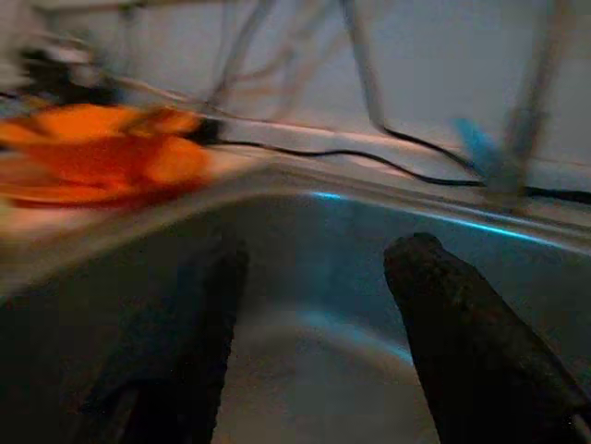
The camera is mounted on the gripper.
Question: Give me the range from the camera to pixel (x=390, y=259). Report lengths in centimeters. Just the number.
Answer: 9.6

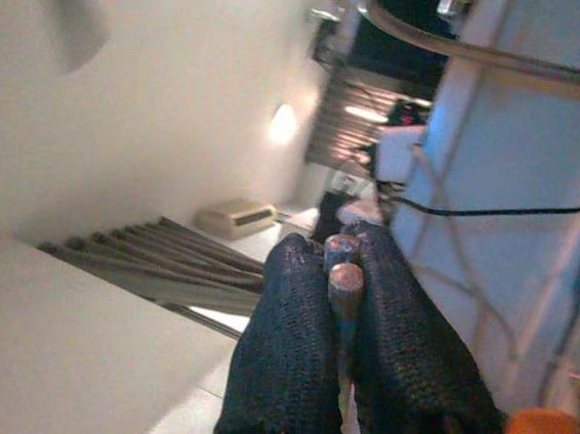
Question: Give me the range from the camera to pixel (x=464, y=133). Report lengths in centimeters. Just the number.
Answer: 49.3

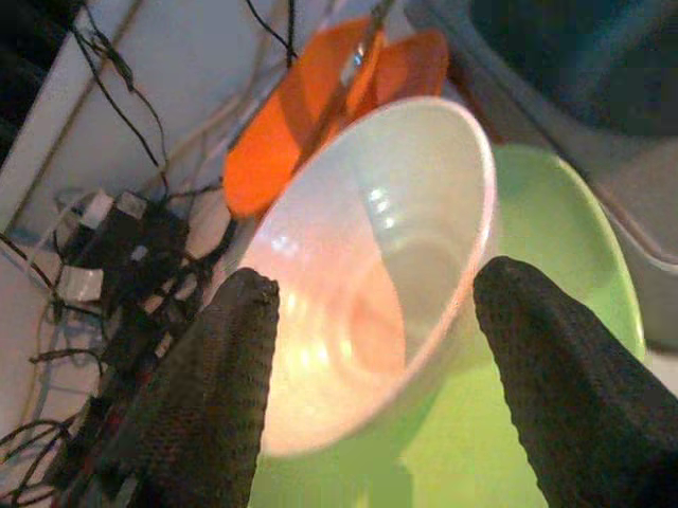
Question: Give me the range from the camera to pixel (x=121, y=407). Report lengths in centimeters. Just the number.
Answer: 43.5

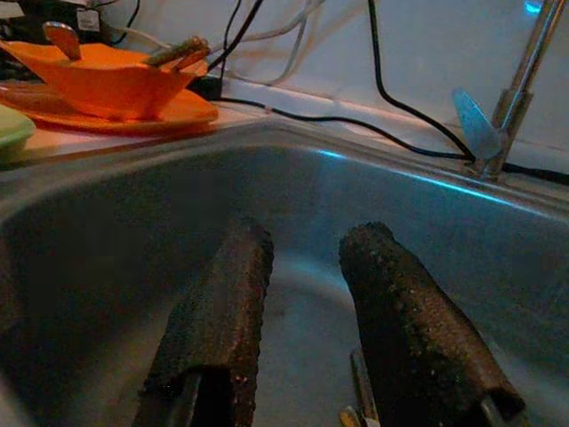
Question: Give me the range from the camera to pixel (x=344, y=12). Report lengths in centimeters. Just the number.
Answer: 43.8

